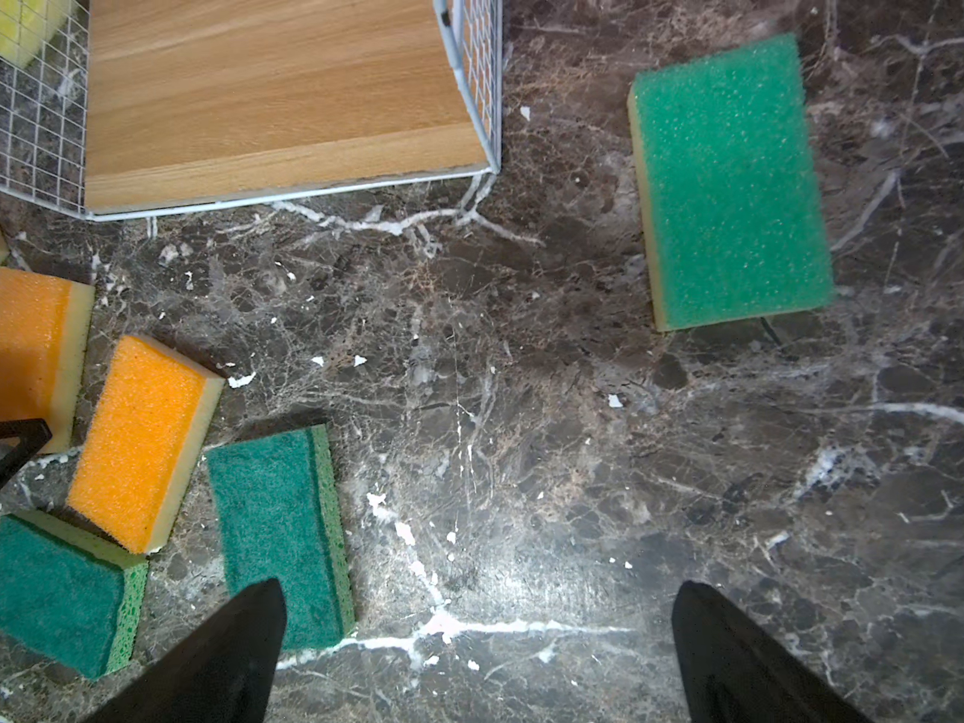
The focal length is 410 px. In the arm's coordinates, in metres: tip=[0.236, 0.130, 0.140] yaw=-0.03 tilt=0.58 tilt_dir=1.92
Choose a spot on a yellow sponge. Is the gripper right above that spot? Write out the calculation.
Yellow sponge: pixel (161, 393)
Going straight down, the gripper lands at: (534, 488)
Gap right in the image ≈ -0.235 m
Gap up in the image ≈ 0.048 m
Image right, in the arm's axes = (cos(yaw), sin(yaw)) = (cos(-0.03), sin(-0.03)) = (1.000, -0.030)
Image up, in the arm's axes = (-sin(yaw), cos(yaw)) = (0.030, 1.000)
Move = gap right × image right + gap up × image up = -0.235 × (1.000, -0.030) + 0.048 × (0.030, 1.000) = (-0.234, 0.055) m
Goal = tip + move = (0.236, 0.130) + (-0.234, 0.055) = (0.002, 0.185) m
Length of the move = √((-0.234)² + 0.055²) = 0.240 m
Lined up (within 0.02 m)? 0.240 ≥ 0.02, so no
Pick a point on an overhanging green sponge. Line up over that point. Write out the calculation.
Overhanging green sponge: pixel (273, 480)
Going straight down, the gripper lands at: (534, 488)
Gap right in the image ≈ -0.150 m
Gap up in the image ≈ 0.000 m
Image right, in the arm's axes = (cos(yaw), sin(yaw)) = (cos(-0.03), sin(-0.03)) = (1.000, -0.030)
Image up, in the arm's axes = (-sin(yaw), cos(yaw)) = (0.030, 1.000)
Move = gap right × image right + gap up × image up = -0.150 × (1.000, -0.030) + 0.000 × (0.030, 1.000) = (-0.150, 0.004) m
Goal = tip + move = (0.236, 0.130) + (-0.150, 0.004) = (0.086, 0.134) m
Length of the move = √((-0.150)² + 0.004²) = 0.150 m
Lined up before the move (within 0.02 m)? 0.150 ≥ 0.02, so no
